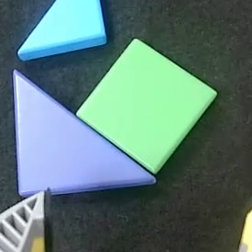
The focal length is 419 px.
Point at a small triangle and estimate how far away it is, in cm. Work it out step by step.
Location: (69, 17)
Endpoints: (52, 5), (103, 43)
Span in the image = sqrt((103 - 52)^2 + (43 - 5)^2) = 64 px
Real span: about 2.4 cm
Distance = focal length * real span / span in the image = 419 * 2.4 / 64 = 15.7 cm
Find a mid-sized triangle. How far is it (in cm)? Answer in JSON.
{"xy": [62, 147], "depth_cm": 14.2}
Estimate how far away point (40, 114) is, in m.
0.146
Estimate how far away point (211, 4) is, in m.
0.155
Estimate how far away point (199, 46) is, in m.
0.152
